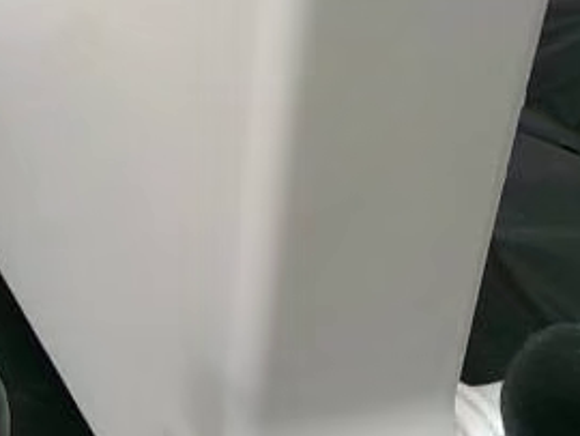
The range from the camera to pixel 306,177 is 11 cm.
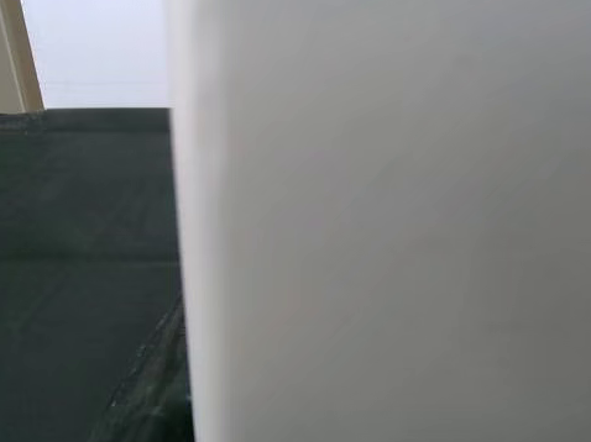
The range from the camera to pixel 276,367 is 7 cm.
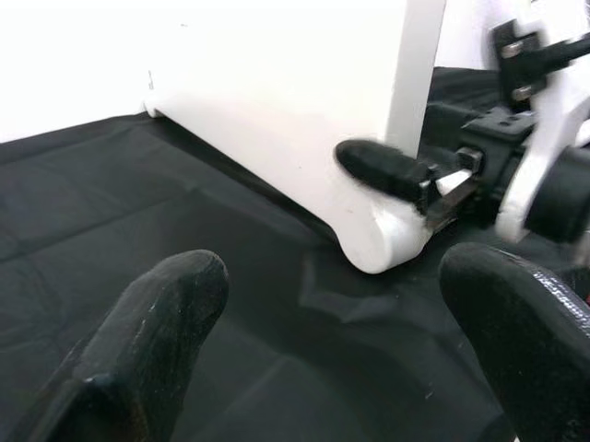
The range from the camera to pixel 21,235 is 30 cm.
